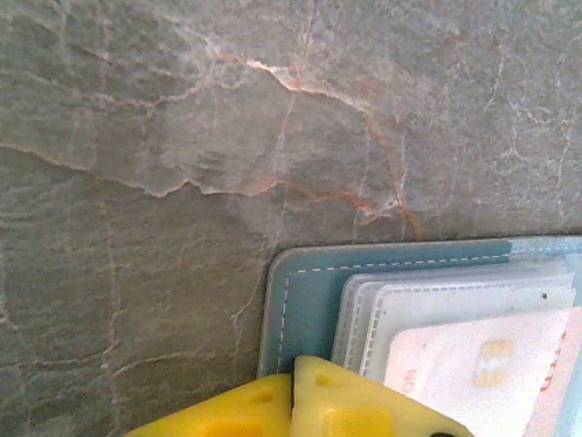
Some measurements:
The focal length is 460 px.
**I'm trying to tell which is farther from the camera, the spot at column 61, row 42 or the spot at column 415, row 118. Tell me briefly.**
The spot at column 415, row 118 is more distant.

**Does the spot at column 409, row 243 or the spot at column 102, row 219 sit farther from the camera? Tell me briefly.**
The spot at column 409, row 243 is the farther one.

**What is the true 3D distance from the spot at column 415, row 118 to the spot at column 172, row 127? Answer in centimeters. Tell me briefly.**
Looks like 4.7 cm.

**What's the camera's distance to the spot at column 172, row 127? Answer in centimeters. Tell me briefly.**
It's roughly 7.1 cm from the lens.

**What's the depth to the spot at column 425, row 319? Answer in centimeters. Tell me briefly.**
Approximately 9.0 cm.

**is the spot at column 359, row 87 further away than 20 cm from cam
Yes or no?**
No.

